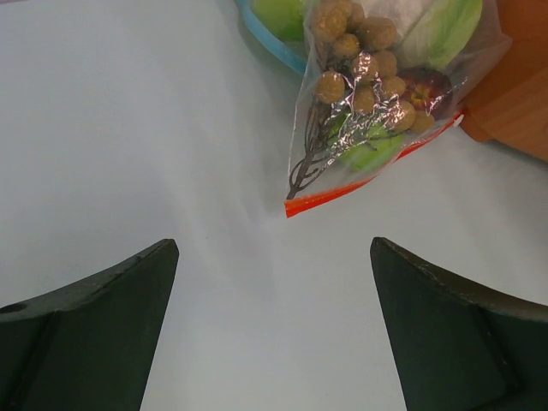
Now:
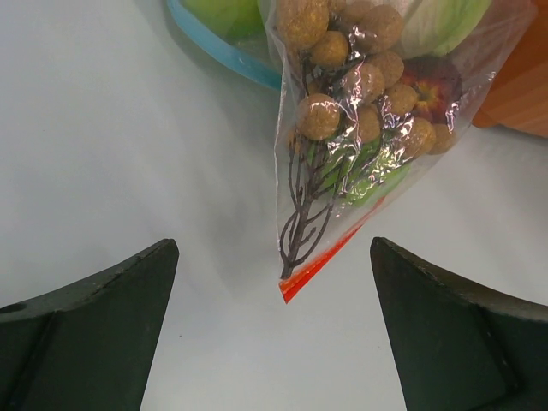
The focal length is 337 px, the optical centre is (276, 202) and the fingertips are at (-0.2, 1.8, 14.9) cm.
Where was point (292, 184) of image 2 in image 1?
[306, 137]
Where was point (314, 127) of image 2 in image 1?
[325, 91]
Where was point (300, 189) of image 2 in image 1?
[311, 139]
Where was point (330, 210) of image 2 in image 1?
[331, 156]
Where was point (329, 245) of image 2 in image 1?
[327, 186]
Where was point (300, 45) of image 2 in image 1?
[324, 39]
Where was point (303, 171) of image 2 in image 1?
[315, 127]
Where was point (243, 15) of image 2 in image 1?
[293, 23]
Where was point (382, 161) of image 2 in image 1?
[373, 126]
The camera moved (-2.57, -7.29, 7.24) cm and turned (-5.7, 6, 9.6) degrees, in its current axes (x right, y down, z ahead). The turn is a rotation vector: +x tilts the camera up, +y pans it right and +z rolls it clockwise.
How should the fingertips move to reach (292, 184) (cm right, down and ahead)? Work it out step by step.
Same point in image 1: (306, 137)
Lens distortion: small
Corrected for the turn = (306, 137) rotated by (5.7, -6, -9.6) degrees = (257, 100)
Disparity in y = 100 - 184 = -84 px
Pixels from centre = 100 - 202 = -102 px
Depth = (focal length · move down - pixels from centre · move ahead) / disparity = (337 · (-7.29) - (-102) · 7.24) / (-84) = (-2456.73 - (-738.48)) / (-84) = -1718.25 / (-84) = 20.5 cm
Right of the camera = (x - centre x) · depth / focal length = (292 - 276) · 20.5 / 337 = 1.0 cm
Down from the camera = (y - centre y) · depth / focal length = (184 - 202) · 20.5 / 337 = -1.1 cm
Offset = (right, down, depth) - fingertips = (1.0, -1.1, 20.5) - (-0.2, 1.8, 14.9) = (1.2, -2.9, 5.6) cm
Between the fingers? no
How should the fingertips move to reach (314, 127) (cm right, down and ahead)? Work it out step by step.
Same point in image 1: (325, 91)
Lens distortion: small
Corrected for the turn = (325, 91) rotated by (5.7, -6, -9.6) degrees = (268, 50)
Disparity in y = 50 - 127 = -77 px
Pixels from centre = 50 - 202 = -152 px
Depth = (focal length · move down - pixels from centre · move ahead) / disparity = (337 · (-7.29) - (-152) · 7.24) / (-77) = (-2456.73 - (-1100.48)) / (-77) = -1356.25 / (-77) = 17.6 cm
Right of the camera = (x - centre x) · depth / focal length = (314 - 276) · 17.6 / 337 = 2.0 cm
Down from the camera = (y - centre y) · depth / focal length = (127 - 202) · 17.6 / 337 = -3.9 cm
Offset = (right, down, depth) - fingertips = (2.0, -3.9, 17.6) - (-0.2, 1.8, 14.9) = (2.2, -5.7, 2.7) cm
Between the fingers? no
